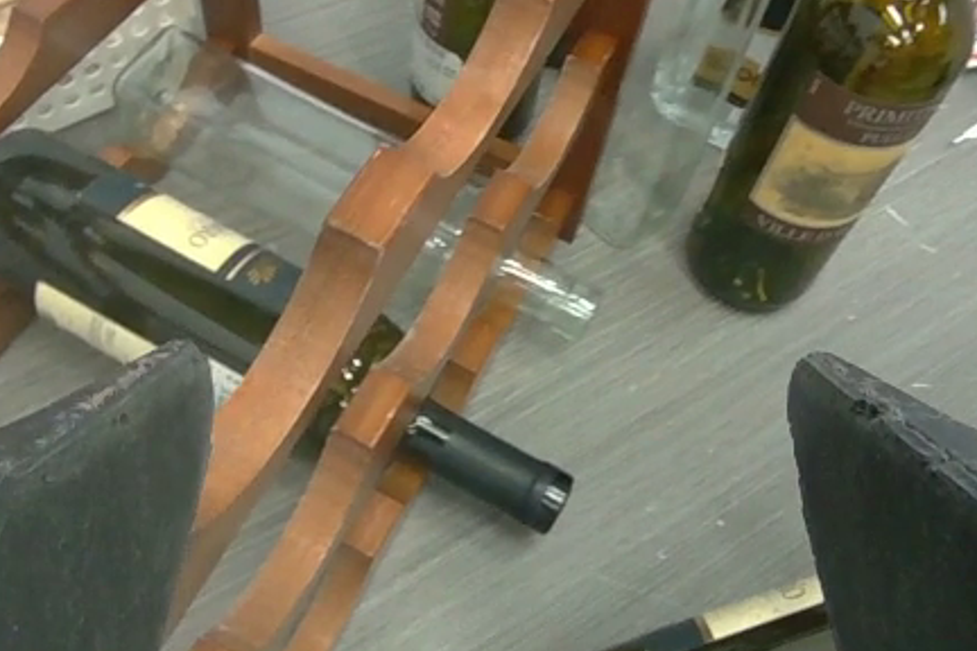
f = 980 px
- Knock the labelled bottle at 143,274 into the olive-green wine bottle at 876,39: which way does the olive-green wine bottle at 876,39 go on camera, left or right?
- Right.
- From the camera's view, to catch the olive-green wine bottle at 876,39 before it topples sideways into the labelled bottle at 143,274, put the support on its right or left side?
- Left.
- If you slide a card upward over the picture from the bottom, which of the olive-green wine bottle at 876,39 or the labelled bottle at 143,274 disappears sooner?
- The labelled bottle.
